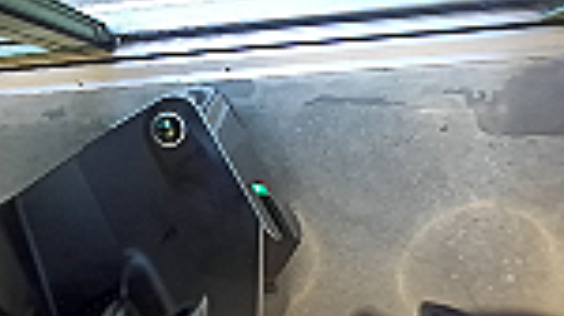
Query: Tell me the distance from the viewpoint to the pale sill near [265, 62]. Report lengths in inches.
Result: 29.4
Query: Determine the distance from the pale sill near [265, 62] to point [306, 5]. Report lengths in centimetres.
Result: 14.5
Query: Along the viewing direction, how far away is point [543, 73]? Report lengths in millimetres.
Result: 708
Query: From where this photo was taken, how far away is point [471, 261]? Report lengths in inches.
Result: 30.1
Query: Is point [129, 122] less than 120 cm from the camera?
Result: Yes
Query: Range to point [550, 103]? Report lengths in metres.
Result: 0.716
